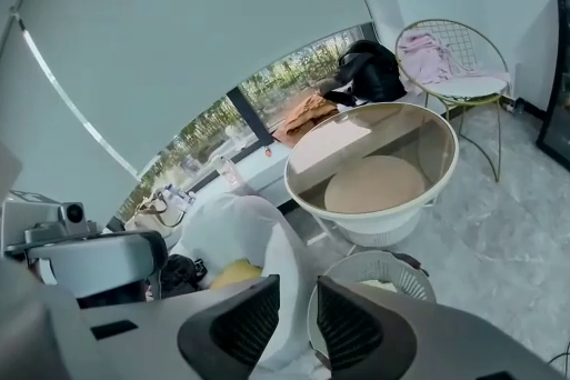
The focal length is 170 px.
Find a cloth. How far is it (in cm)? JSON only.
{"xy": [315, 109], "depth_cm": 80.8}
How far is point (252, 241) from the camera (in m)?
0.680
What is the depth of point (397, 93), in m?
0.700
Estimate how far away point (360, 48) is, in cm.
63.6
